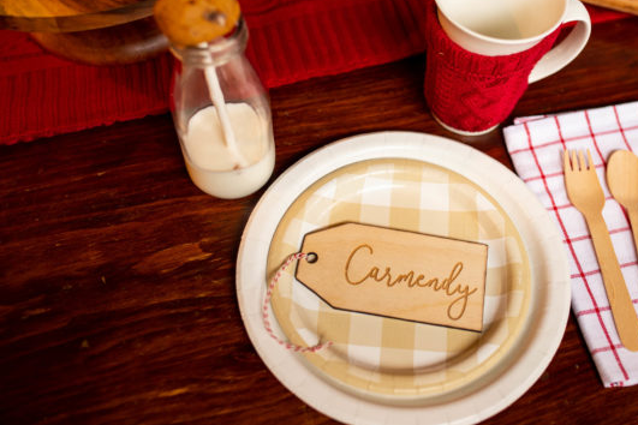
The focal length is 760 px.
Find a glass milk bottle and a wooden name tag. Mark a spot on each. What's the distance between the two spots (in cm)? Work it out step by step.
Glass milk bottle: at (224, 118), depth ≈ 48.5 cm
Wooden name tag: at (397, 274), depth ≈ 50.8 cm
Offset in the image plane ≈ 15.1 cm
Depth offset = 50.8 - 48.5 = 2.3 cm
Distance = √(offset in the image plane² + depth offset²) = √(15.1² + 2.3²) = 15.3 cm
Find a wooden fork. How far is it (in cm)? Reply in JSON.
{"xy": [602, 244], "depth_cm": 53.1}
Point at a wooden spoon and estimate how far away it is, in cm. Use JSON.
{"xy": [633, 203], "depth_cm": 55.2}
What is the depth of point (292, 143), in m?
0.57
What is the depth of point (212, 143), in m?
0.52
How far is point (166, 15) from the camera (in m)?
0.40
